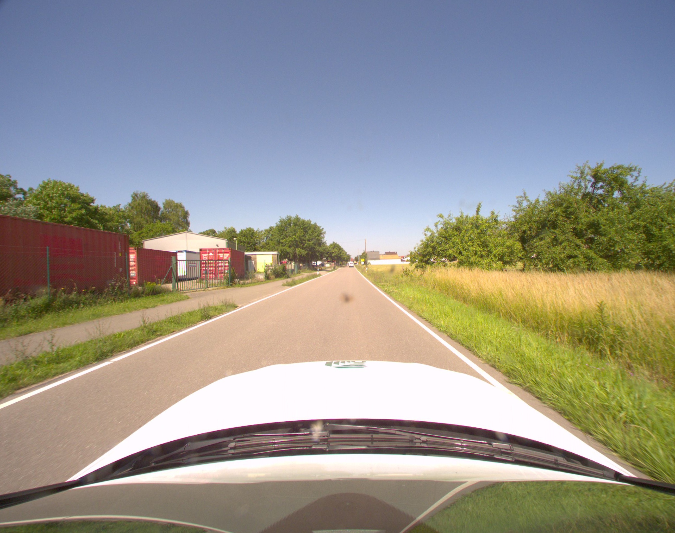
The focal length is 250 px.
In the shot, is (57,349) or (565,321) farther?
(565,321)

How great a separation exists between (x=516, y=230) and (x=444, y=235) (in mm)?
6022

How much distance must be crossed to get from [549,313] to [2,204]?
180 ft

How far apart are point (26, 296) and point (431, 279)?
16.0 meters

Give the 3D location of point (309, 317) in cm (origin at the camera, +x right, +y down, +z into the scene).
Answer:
(-95, 153, 740)

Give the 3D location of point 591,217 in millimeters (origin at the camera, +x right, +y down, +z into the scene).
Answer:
(14618, -2721, 14825)

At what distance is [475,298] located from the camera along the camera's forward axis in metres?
8.66

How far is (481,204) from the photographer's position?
1754cm

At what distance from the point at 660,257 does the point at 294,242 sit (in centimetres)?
5183

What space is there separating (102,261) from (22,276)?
2940mm

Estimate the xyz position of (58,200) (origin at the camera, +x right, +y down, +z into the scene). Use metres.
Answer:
(-41.36, -9.22, 36.79)

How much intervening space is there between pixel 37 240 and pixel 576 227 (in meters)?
27.1

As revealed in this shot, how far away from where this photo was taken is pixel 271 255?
146 feet

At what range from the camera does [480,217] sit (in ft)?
54.9

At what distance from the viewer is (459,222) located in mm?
17401

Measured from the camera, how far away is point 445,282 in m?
11.4

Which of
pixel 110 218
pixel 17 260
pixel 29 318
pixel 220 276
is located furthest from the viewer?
pixel 110 218

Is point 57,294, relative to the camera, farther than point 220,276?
No

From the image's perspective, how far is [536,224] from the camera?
17.7 metres

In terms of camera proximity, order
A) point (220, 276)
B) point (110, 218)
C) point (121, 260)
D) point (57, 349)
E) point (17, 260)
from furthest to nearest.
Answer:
point (110, 218), point (220, 276), point (121, 260), point (17, 260), point (57, 349)

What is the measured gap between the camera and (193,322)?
6.92 metres

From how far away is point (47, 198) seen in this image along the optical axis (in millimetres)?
37086

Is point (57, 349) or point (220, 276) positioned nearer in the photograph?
point (57, 349)
